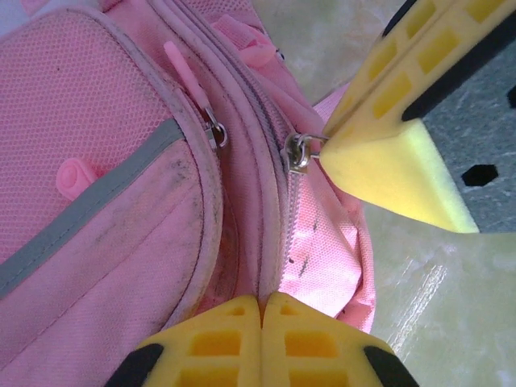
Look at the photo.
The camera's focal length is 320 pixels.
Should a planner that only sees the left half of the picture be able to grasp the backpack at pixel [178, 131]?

yes

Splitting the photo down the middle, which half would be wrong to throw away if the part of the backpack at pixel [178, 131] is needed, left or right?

left

